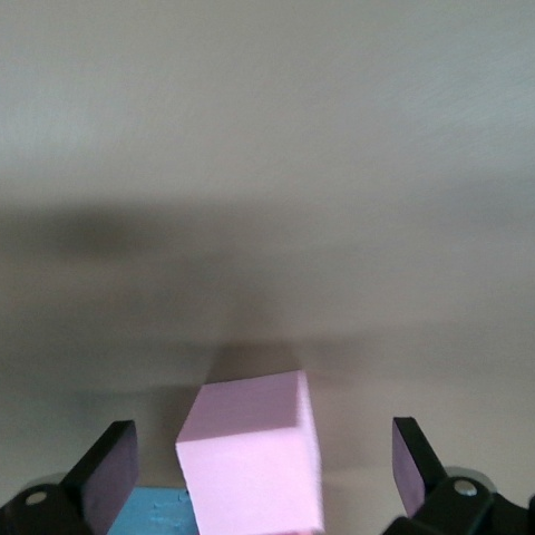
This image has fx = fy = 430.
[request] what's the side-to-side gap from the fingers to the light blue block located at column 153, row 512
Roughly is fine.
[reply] Left 8 centimeters
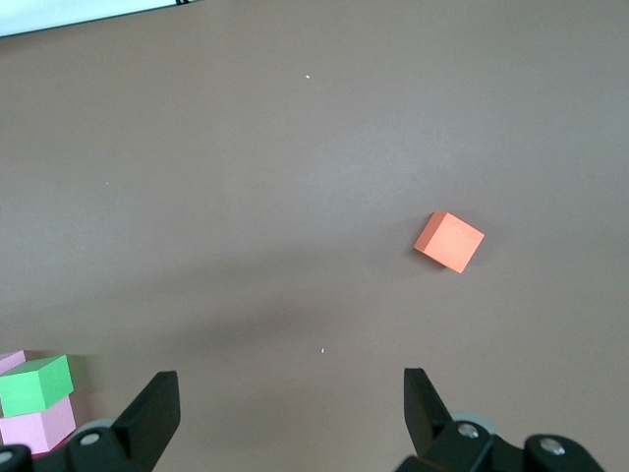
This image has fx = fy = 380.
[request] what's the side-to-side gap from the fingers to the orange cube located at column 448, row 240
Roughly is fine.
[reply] Right 19 centimeters
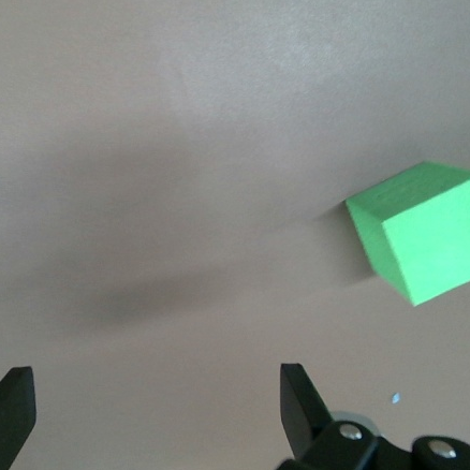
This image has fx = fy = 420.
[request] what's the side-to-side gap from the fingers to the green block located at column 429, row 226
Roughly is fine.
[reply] Right 15 centimeters
